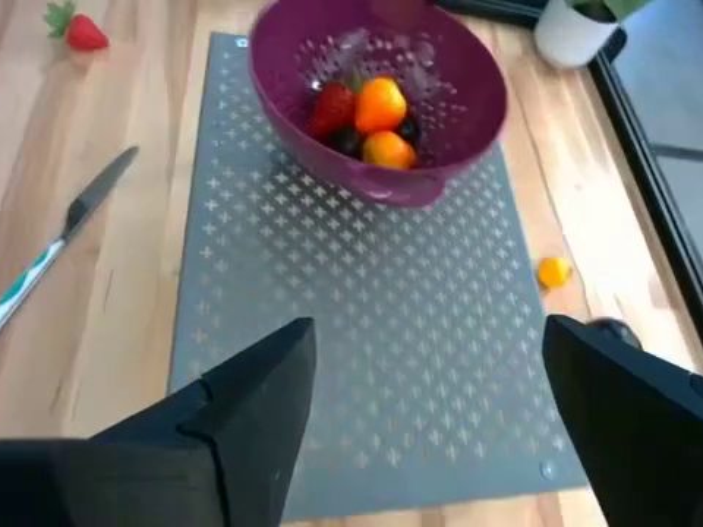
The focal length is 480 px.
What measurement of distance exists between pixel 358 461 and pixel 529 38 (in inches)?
26.07

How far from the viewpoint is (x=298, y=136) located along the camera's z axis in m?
0.240

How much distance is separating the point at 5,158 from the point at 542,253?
0.505m

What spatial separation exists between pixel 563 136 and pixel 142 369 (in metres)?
0.534

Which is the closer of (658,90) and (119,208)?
(119,208)

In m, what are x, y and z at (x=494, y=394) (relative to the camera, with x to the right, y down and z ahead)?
(0.081, 0.074, 0.265)

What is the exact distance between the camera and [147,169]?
1.480 feet

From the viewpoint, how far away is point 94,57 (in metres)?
0.499

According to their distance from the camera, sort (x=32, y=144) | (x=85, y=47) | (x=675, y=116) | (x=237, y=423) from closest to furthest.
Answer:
1. (x=237, y=423)
2. (x=32, y=144)
3. (x=85, y=47)
4. (x=675, y=116)

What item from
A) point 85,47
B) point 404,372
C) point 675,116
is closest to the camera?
point 404,372

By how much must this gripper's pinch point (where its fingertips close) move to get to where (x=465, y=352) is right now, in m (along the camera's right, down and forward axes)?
(0.046, 0.034, 0.166)

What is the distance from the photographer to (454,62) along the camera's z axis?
312 mm

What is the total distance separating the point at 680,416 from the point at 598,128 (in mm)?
651

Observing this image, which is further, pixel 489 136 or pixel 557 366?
pixel 489 136

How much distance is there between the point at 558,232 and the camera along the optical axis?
0.510m

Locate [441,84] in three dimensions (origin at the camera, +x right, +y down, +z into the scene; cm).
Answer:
(6.1, -12.1, 31.7)

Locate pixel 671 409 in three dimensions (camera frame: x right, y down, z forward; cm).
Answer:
(4.4, 2.0, 6.2)

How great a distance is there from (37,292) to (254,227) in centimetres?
20.7

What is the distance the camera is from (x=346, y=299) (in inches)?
10.92

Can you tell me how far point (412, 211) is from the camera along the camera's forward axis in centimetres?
31.4

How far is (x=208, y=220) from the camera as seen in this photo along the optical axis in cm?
28.5

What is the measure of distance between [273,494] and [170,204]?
0.396 m

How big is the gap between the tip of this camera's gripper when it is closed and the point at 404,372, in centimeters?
16.1

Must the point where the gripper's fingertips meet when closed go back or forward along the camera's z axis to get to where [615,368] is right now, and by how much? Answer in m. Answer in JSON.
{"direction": "back", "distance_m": 0.033}

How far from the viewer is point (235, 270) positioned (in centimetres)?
27.4

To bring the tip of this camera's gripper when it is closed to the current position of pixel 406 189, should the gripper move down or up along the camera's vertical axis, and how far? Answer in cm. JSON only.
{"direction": "up", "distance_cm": 5.5}
